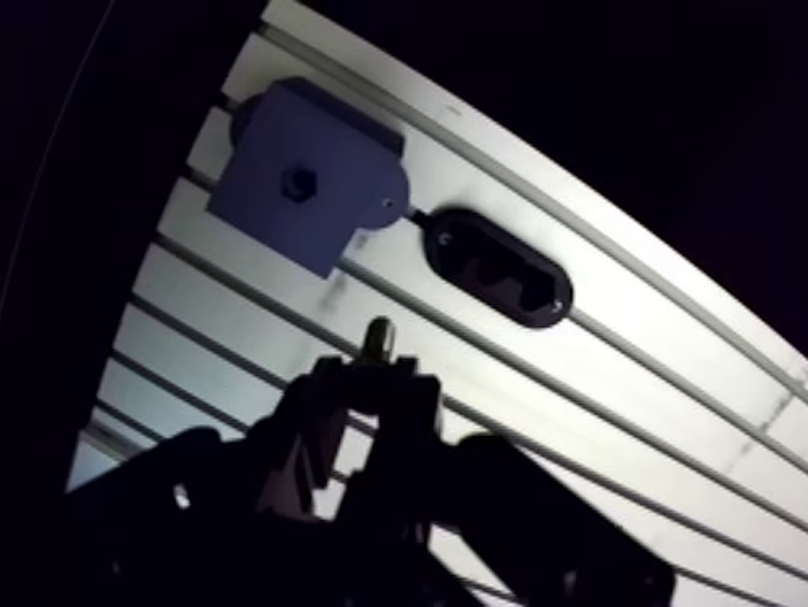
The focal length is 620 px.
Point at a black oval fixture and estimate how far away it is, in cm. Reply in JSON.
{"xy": [483, 260], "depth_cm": 35.1}
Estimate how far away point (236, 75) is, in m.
0.326
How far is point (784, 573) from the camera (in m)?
0.556
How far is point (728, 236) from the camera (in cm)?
138.7
